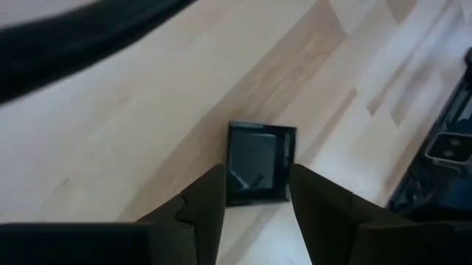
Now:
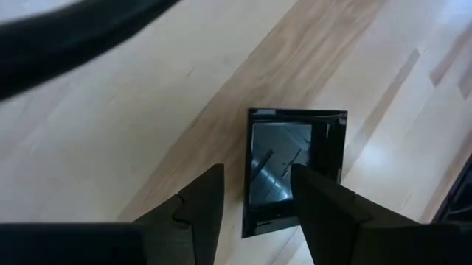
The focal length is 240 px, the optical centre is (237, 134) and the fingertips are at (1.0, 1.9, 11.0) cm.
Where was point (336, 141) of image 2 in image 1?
[290, 148]
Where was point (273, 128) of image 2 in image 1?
[247, 136]
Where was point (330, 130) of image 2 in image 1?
[287, 141]
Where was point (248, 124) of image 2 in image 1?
[228, 133]
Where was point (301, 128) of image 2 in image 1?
[267, 138]
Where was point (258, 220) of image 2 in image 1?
[236, 198]
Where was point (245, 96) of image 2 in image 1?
[227, 115]
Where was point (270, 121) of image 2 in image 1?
[245, 131]
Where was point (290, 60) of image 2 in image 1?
[258, 93]
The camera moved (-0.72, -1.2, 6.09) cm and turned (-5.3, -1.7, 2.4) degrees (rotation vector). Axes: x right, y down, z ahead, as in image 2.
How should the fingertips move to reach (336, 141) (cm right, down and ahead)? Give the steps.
Same point in image 1: (290, 148)
Lens distortion: small
With the camera's turn undone = (290, 148) rotated by (5.3, 1.7, -2.4) degrees = (298, 123)
Disparity in x = 298 - 336 = -38 px
Pixels from centre = 298 - 237 = 61 px
Depth = (focal length * move right - pixels from centre * move ahead) / disparity = (240 * (-0.72) - 61 * 6.09) / (-38) = (-172.8 - 371.49) / (-38) = -544.29 / (-38) = 14.3 cm
Right of the camera = (x - centre x) * depth / focal length = (336 - 237) * 14.3 / 240 = 5.9 cm
Down from the camera = (y - centre y) * depth / focal length = (141 - 134) * 14.3 / 240 = 0.4 cm
Offset = (right, down, depth) - fingertips = (5.9, 0.4, 14.3) - (1.0, 1.9, 11.0) = (4.9, -1.5, 3.3) cm
Between the fingers? no
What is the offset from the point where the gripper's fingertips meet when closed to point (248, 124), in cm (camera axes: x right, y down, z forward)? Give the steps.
Same point in image 1: (228, 133)
Lens distortion: small
With the camera's turn undone = (228, 133) rotated by (5.3, 1.7, -2.4) degrees = (235, 111)
Disparity in x = 235 - 248 = -13 px
Pixels from centre = 235 - 237 = -2 px
Depth = (focal length * move right - pixels from centre * move ahead) / disparity = (240 * (-0.72) - (-2) * 6.09) / (-13) = (-172.8 - (-12.18)) / (-13) = -160.62 / (-13) = 12.4 cm
Right of the camera = (x - centre x) * depth / focal length = (248 - 237) * 12.4 / 240 = 0.6 cm
Down from the camera = (y - centre y) * depth / focal length = (124 - 134) * 12.4 / 240 = -0.5 cm
Offset = (right, down, depth) - fingertips = (0.6, -0.5, 12.4) - (1.0, 1.9, 11.0) = (-0.4, -2.4, 1.4) cm
Between the fingers? no
